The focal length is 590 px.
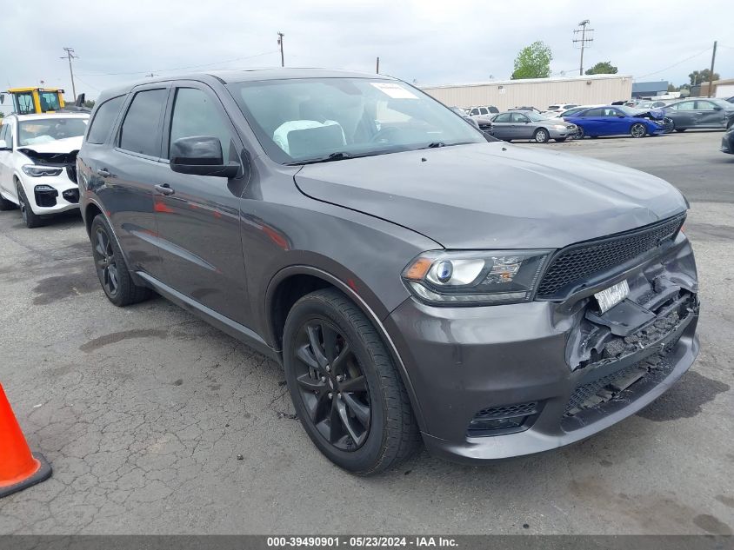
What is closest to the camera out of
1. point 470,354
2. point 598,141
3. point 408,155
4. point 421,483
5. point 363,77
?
point 470,354

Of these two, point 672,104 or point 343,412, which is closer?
point 343,412

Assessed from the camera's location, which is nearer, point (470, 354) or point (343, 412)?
point (470, 354)

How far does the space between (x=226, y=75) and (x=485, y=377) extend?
250cm

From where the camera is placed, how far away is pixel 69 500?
8.79 ft

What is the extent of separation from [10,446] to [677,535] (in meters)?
2.89

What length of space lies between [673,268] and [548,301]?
3.66 feet

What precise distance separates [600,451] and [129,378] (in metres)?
2.89

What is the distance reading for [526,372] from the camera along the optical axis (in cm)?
213

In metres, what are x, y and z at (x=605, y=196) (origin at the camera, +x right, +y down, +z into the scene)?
(1.02, -0.33, 2.52)

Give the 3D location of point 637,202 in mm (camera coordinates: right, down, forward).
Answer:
(1183, -315, 2575)

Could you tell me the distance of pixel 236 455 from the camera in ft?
9.72

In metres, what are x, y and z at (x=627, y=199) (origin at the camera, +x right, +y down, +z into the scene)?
(1.13, -0.33, 2.57)

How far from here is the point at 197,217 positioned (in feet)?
11.2

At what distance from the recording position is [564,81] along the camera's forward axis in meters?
47.6

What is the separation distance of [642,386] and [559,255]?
87 centimetres

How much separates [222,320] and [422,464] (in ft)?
4.86

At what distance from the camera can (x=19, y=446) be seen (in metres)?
2.77

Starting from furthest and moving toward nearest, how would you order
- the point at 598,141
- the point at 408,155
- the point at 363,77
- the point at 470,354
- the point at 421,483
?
the point at 598,141, the point at 363,77, the point at 408,155, the point at 421,483, the point at 470,354

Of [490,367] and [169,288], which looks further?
[169,288]

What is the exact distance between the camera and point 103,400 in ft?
11.8

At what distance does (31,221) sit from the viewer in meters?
9.42

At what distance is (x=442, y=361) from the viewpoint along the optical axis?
214 centimetres
